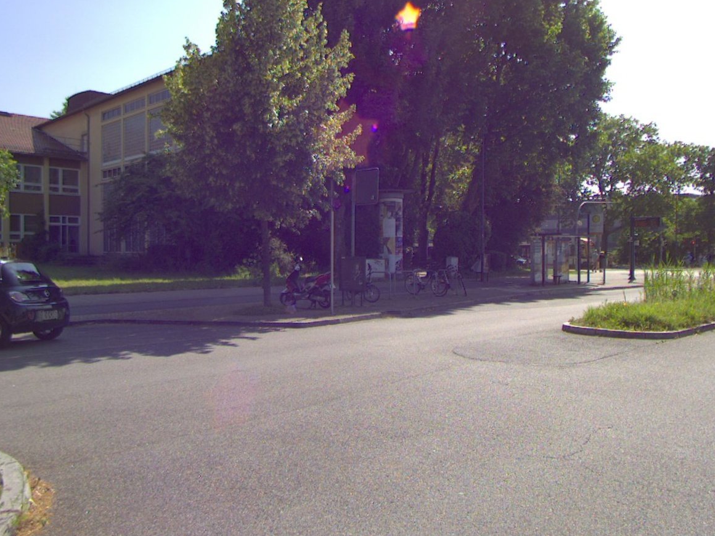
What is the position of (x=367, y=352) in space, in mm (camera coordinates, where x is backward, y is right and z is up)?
(-8601, 124, -1143)

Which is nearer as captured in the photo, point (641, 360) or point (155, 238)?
point (641, 360)

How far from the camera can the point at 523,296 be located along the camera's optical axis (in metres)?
20.9

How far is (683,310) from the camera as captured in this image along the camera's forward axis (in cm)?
1185

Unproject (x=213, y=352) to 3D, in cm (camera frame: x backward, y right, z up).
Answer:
(-857, -207, -116)

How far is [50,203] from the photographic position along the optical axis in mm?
44648

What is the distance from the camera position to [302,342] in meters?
9.66

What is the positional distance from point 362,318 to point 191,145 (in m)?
5.87

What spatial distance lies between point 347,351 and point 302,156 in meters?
6.34

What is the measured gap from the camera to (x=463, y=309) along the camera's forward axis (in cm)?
1625

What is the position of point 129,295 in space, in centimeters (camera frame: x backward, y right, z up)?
(-1782, -688, -79)

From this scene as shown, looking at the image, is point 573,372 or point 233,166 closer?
point 573,372

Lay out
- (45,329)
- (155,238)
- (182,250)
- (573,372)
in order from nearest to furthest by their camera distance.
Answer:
(573,372), (45,329), (182,250), (155,238)

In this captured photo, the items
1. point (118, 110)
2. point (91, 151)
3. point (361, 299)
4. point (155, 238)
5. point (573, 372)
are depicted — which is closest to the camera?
point (573, 372)

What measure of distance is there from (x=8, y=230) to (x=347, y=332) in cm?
4572

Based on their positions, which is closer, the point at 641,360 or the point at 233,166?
the point at 641,360

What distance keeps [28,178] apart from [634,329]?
47.6 meters

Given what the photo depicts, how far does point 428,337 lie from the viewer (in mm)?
10198

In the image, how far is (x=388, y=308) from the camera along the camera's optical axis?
51.6ft

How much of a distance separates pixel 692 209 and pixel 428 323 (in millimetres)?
76835

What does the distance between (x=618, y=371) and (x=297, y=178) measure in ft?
30.2

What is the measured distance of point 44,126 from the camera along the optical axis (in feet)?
169

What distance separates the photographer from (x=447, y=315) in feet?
46.5
